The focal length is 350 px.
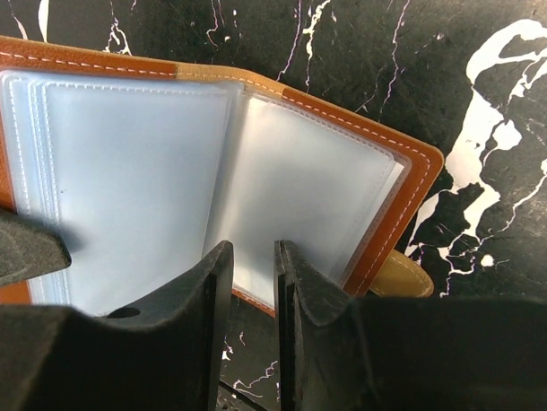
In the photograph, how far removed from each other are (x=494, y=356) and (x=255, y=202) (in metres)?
0.116

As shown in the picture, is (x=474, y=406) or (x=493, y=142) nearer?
(x=474, y=406)

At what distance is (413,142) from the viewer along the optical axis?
112 mm

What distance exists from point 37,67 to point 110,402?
86mm

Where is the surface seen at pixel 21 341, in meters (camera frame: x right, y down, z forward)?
(-0.023, 0.012, 0.031)

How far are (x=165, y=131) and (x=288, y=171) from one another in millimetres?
46

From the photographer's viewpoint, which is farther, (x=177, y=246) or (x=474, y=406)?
(x=177, y=246)

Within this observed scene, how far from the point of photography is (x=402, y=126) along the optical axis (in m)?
0.117

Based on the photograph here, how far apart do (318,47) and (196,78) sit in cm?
4.3

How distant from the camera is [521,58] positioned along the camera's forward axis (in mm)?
98

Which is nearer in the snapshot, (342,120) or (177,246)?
(342,120)

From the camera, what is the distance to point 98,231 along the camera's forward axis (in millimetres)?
118

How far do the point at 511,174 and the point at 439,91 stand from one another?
3.4cm

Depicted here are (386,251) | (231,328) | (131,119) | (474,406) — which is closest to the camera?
(474,406)

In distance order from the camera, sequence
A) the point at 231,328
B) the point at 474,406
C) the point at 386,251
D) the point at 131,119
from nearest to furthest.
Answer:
1. the point at 474,406
2. the point at 131,119
3. the point at 386,251
4. the point at 231,328

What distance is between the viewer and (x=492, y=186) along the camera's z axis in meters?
0.112

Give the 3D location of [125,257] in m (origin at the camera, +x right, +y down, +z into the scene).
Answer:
(-0.055, 0.020, 0.131)

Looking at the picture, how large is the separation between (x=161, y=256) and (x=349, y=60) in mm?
101

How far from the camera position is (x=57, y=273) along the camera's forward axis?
0.118 m

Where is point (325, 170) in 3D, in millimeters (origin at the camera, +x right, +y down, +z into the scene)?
(19, -12, 125)

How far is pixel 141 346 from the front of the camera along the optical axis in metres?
0.047

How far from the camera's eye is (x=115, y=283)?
134mm

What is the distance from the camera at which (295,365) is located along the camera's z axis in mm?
75
